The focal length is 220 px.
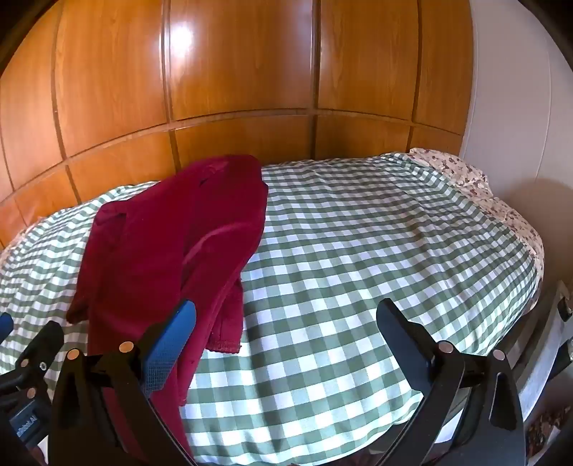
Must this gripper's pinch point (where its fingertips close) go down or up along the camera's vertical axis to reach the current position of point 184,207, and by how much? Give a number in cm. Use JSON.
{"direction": "up", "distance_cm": 8.1}

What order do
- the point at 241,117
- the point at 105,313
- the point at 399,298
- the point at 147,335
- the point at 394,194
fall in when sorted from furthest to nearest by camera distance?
the point at 241,117
the point at 394,194
the point at 399,298
the point at 105,313
the point at 147,335

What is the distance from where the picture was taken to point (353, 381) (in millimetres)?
172

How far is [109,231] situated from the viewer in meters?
0.298

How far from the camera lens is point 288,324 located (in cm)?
22.0

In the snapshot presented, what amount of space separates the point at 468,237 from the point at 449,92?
2.370 ft

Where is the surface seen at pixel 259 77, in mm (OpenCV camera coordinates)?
(-76, -462, 512)

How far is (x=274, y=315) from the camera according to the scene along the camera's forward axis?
0.749 feet

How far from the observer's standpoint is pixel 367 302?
243mm

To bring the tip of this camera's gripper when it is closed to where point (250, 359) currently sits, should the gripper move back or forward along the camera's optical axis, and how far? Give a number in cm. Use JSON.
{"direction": "forward", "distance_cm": 6.1}

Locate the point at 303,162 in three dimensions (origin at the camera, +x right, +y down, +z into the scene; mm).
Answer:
(49, -216, 607)

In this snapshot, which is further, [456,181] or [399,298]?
[456,181]

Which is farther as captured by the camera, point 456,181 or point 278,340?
point 456,181

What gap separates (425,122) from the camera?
66.6 cm

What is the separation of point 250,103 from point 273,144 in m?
0.154

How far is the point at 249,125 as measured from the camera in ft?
1.966

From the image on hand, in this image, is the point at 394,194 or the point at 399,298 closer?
the point at 399,298

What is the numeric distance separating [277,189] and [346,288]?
27.7cm

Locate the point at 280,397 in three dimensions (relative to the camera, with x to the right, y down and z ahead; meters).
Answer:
(-0.005, 0.143, 0.162)

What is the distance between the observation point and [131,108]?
47.1cm

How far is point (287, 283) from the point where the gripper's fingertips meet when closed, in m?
0.135

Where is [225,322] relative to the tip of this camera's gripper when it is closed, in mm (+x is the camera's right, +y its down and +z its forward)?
(-60, 44, 70)

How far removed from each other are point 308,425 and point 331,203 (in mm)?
373

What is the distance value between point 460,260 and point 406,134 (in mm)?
614

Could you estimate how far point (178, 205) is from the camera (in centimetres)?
29.8

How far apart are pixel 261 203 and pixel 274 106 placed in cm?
40.7

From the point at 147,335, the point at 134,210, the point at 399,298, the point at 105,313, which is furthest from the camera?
the point at 134,210
